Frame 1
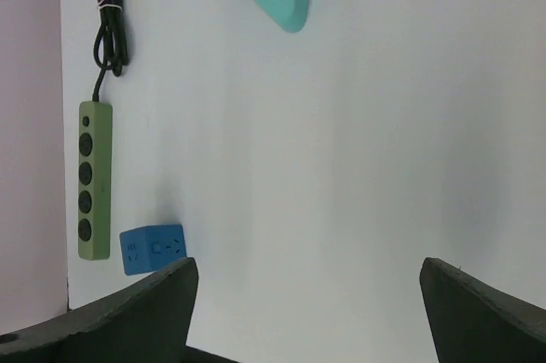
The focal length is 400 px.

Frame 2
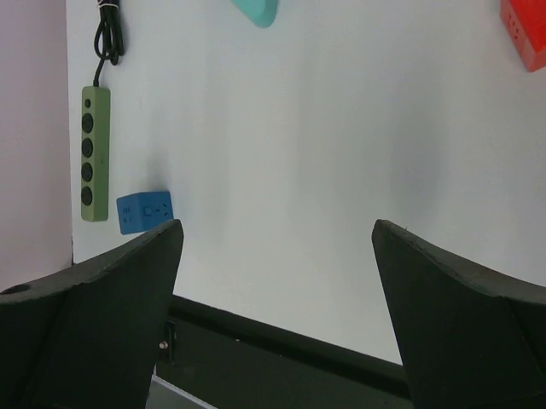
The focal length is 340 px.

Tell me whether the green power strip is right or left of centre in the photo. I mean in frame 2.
left

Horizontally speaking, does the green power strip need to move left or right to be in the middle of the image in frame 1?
right

